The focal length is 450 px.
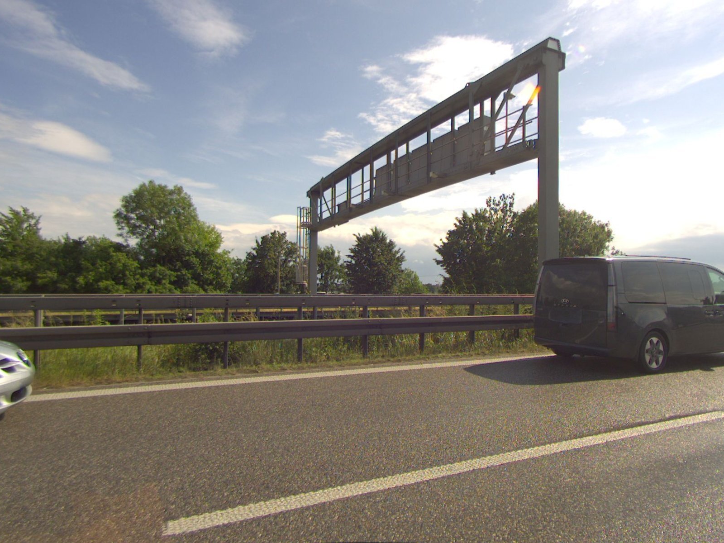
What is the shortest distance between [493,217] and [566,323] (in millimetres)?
35400

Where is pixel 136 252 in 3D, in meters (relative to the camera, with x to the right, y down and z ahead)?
(-16.89, -1.38, 33.68)

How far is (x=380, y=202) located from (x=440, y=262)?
23.5 metres

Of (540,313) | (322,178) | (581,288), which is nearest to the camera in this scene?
(581,288)

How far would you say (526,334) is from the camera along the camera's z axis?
826 centimetres

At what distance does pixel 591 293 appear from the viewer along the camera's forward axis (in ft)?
23.4

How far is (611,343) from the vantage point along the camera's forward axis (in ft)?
23.5

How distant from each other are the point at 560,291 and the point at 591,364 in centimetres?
135

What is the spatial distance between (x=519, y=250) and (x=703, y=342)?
36.9m

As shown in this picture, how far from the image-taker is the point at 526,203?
4473 centimetres

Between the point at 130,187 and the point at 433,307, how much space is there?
93.6 ft

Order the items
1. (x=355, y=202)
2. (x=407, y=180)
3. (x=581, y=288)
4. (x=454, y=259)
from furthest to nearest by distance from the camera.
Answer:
(x=454, y=259), (x=355, y=202), (x=407, y=180), (x=581, y=288)

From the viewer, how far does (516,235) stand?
4253 centimetres

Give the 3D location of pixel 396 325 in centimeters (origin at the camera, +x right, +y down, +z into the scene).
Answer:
(68, 101, 868)

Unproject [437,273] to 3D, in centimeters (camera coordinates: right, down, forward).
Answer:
(735, 18, 4300)

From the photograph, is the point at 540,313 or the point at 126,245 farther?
the point at 126,245

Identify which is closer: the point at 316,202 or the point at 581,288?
the point at 581,288

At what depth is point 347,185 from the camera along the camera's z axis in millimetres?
23823

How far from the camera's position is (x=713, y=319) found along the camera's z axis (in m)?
8.26

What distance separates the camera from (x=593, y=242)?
44.3m

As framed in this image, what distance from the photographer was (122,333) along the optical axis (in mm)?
6669

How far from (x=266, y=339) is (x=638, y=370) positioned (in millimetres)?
6577

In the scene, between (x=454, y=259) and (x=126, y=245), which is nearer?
(x=126, y=245)
